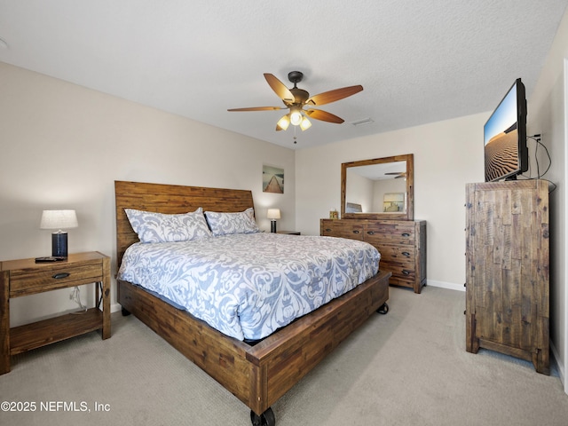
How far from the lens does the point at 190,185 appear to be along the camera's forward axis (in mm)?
3801

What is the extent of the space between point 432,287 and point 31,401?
4.46 m

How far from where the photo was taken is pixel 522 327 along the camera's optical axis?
6.25 feet

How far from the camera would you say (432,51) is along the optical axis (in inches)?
85.7

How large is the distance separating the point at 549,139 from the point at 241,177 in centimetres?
384

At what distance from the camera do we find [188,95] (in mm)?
3020

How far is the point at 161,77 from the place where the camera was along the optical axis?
2617 millimetres

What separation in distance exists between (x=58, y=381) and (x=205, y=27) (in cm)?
276

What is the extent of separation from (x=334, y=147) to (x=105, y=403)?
4845 millimetres

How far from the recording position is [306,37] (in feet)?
6.52

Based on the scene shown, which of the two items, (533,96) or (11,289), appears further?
(533,96)

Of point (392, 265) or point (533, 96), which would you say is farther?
point (392, 265)

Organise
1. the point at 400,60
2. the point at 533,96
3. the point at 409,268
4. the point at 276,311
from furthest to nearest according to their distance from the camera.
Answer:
the point at 409,268, the point at 533,96, the point at 400,60, the point at 276,311

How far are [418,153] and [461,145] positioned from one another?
1.91 ft

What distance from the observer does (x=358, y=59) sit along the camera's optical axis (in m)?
2.29

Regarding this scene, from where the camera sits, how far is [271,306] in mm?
1570

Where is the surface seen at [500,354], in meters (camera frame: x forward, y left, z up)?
(2.07, -1.76, -1.15)

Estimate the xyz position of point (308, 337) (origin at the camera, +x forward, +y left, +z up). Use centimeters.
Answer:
(168, -16, -82)

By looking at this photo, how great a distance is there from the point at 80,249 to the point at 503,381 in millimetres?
3957

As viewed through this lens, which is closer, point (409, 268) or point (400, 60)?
point (400, 60)

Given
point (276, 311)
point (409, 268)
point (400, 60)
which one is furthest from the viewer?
point (409, 268)

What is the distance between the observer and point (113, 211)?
3.03 m

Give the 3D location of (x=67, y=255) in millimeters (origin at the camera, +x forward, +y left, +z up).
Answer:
(2467, 2096, -409)
